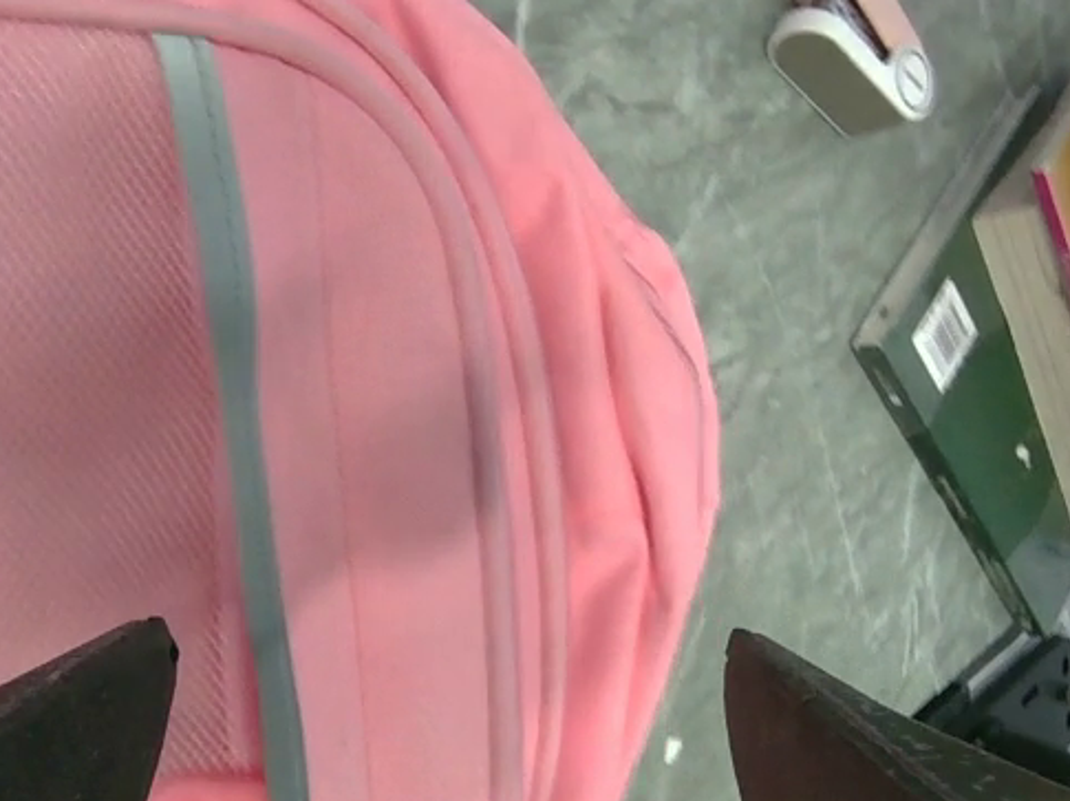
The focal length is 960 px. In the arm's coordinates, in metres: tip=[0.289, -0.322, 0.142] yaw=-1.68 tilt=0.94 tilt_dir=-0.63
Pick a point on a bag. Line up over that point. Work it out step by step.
Bag: at (113, 310)
Where the gripper would land: (303, 594)
Offset right in the image ≈ -0.035 m
Offset up in the image ≈ 0.054 m
Image right, in the arm's axes = (cos(yaw), sin(yaw)) = (cos(-1.68), sin(-1.68)) = (-0.109, -0.994)
Image up, in the arm's axes = (-sin(yaw), cos(yaw)) = (0.994, -0.109)
Move = offset right * image right + offset up * image up = -0.035 * (-0.109, -0.994) + 0.054 * (0.994, -0.109) = (0.057, 0.029) m
Target = tip + move = (0.289, -0.322) + (0.057, 0.029) = (0.346, -0.293) m
Distance to move = sqrt(0.057^2 + 0.029^2) = 0.064 m
Lined up before moving (within 0.02 m)? 0.064 >= 0.02, so no
